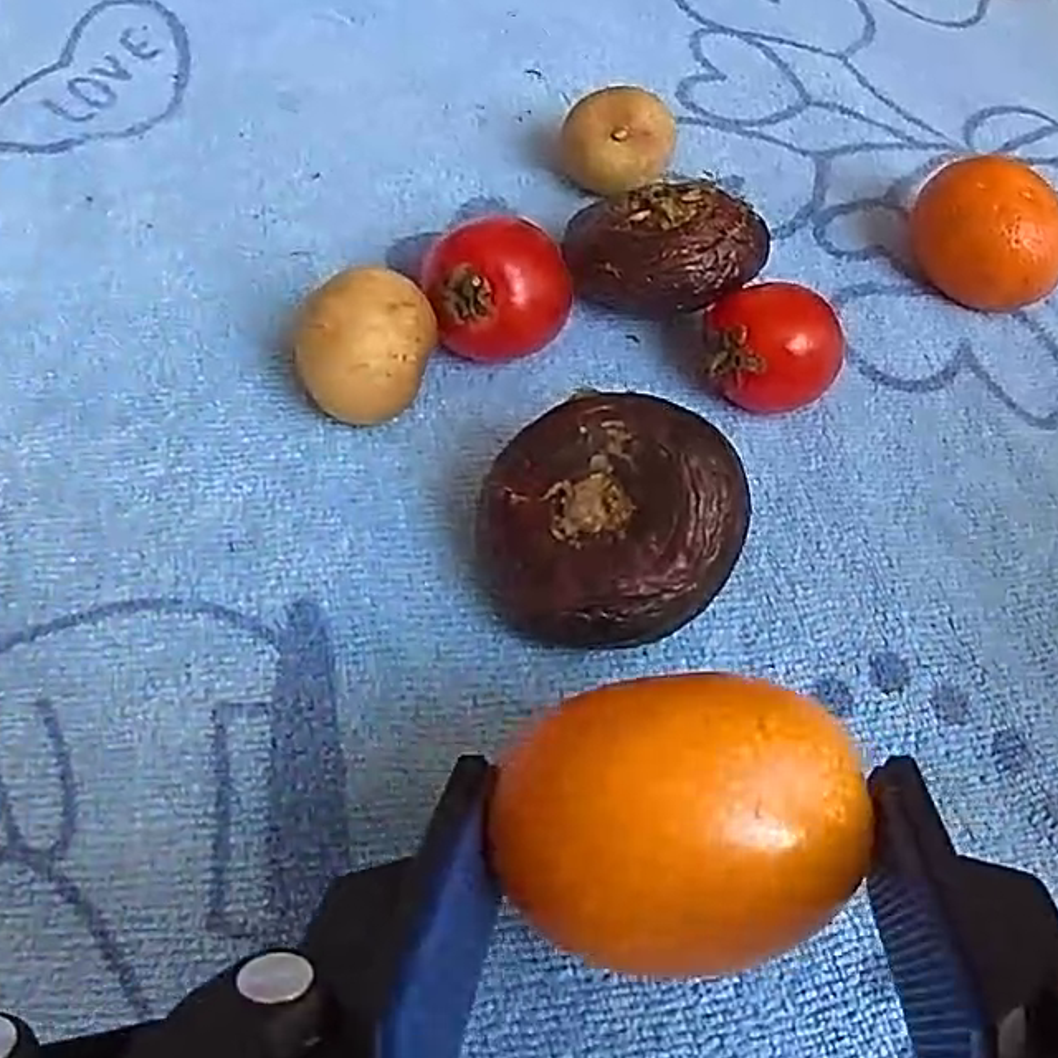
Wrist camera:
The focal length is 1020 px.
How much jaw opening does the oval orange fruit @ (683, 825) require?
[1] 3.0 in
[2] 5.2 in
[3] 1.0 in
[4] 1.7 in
4
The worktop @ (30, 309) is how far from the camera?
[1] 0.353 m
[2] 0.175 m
2
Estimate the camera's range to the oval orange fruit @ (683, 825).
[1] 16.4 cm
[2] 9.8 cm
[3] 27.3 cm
2
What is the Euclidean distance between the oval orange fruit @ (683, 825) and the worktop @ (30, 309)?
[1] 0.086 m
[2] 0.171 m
2
